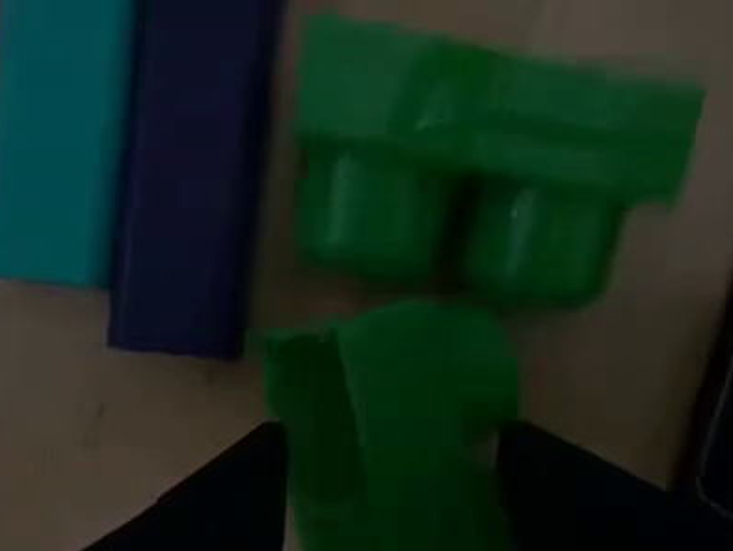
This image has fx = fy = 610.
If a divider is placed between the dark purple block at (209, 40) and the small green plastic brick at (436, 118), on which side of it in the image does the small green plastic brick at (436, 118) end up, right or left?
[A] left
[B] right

B

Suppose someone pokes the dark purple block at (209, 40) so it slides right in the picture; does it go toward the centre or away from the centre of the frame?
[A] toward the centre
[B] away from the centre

A

